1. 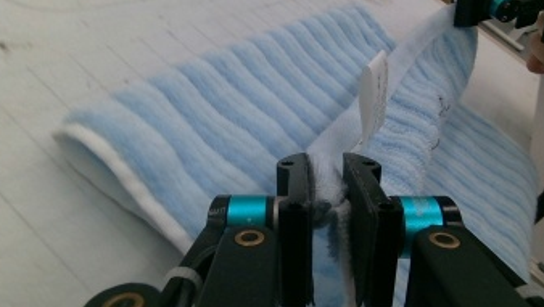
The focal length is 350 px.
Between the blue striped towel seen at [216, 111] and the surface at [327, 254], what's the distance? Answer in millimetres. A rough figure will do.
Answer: 105
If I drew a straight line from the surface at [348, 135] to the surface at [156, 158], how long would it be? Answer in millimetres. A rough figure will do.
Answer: 85
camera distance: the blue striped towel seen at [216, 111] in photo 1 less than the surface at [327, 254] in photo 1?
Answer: No.
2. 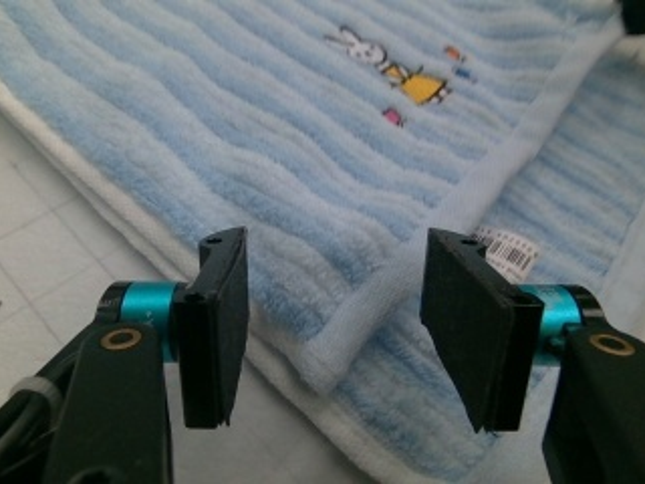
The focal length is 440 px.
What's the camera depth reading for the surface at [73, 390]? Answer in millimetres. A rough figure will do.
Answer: 52
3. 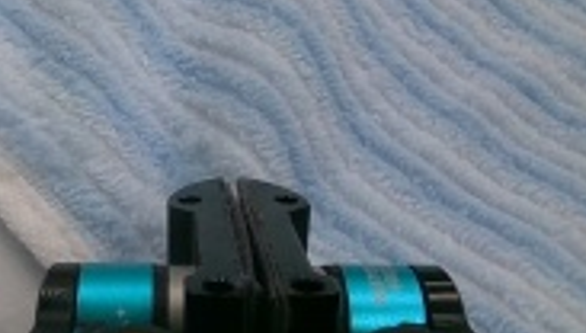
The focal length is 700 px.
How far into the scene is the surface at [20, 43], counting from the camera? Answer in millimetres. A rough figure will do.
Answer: 128
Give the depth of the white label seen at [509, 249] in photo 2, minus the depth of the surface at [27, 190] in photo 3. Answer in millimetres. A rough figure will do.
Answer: 38
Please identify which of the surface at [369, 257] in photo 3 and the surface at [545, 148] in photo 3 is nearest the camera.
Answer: surface at [369, 257] in photo 3
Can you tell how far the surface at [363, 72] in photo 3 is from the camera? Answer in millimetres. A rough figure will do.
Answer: 152
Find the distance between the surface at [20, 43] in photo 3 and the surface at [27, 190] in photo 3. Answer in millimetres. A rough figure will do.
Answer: 33
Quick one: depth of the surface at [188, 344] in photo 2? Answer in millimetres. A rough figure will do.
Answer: 67
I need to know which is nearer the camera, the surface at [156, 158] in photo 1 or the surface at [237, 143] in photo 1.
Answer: surface at [156, 158] in photo 1
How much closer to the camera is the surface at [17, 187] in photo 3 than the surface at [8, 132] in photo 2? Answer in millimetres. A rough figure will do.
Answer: 26
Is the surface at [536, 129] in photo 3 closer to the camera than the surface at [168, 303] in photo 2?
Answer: No.
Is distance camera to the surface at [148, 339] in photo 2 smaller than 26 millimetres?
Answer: No.
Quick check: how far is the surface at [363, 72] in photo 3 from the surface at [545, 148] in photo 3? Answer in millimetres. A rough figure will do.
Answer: 41
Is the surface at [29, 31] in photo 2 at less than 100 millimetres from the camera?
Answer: No.
